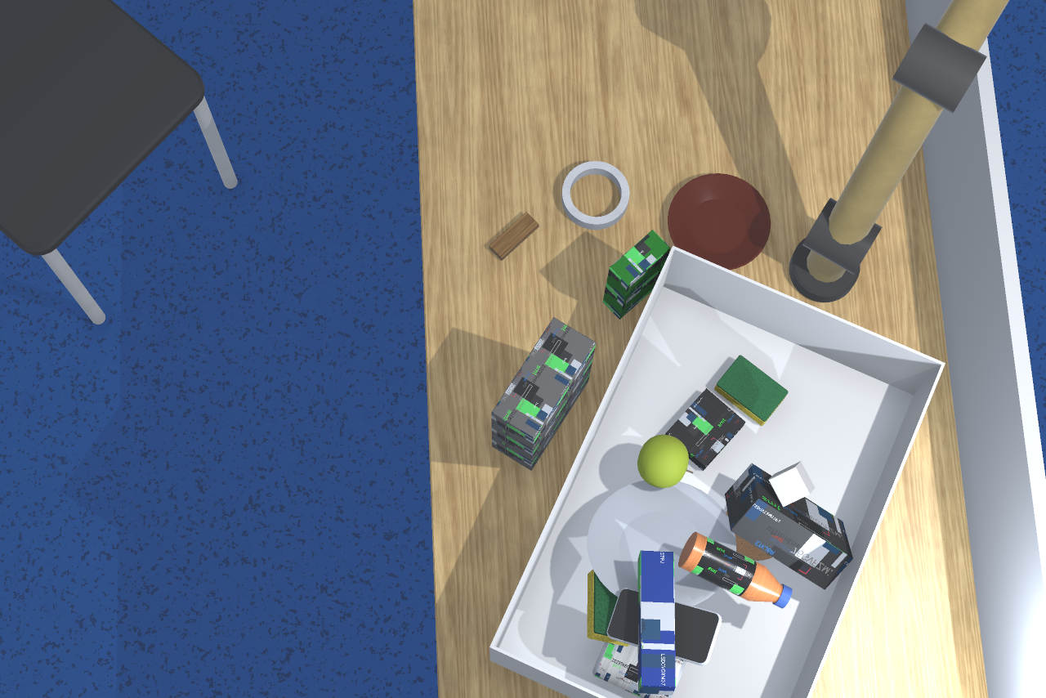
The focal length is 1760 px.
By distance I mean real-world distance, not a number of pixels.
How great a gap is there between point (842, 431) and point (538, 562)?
0.474 m

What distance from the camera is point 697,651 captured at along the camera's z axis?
2264mm

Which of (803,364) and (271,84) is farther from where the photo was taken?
(271,84)

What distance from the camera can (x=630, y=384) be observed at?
2535 mm

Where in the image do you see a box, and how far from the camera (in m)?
[635,274], 2.413 m

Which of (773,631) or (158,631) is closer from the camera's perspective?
(773,631)

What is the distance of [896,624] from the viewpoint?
2450 mm

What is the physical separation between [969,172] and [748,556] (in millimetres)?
608

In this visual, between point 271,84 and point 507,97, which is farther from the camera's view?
point 271,84

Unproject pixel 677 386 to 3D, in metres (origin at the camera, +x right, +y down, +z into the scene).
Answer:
(0.223, 0.053, 2.535)

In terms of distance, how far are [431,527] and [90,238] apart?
2.970ft

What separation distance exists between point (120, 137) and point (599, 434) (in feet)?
3.679

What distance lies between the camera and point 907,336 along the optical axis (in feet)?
8.410

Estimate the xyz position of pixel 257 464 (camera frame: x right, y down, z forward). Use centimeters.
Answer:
(-51.5, 22.4, 341.5)

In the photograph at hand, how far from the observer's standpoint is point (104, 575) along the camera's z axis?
3.353 m

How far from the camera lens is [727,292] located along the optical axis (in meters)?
2.479

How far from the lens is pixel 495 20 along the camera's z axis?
2.691 metres

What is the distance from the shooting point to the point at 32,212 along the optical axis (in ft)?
10.048
